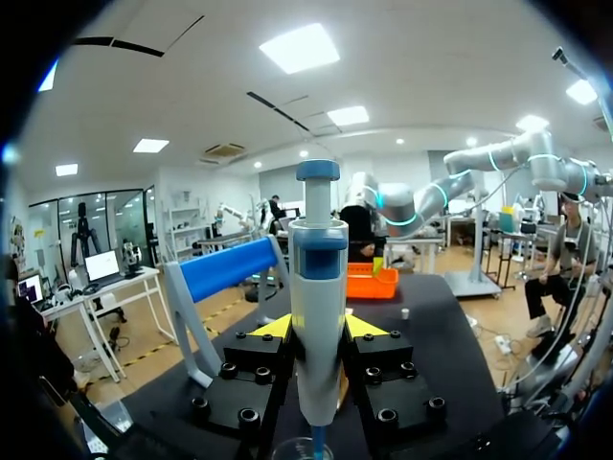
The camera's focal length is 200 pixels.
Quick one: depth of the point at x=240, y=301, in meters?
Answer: 2.51 metres
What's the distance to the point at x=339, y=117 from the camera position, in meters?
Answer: 2.87 metres
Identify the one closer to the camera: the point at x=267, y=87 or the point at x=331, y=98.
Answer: The point at x=267, y=87
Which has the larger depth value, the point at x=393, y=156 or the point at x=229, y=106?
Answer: The point at x=393, y=156
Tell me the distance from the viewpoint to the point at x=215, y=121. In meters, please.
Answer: 2.43 metres
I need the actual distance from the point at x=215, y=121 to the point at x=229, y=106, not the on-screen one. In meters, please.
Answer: 0.47 metres
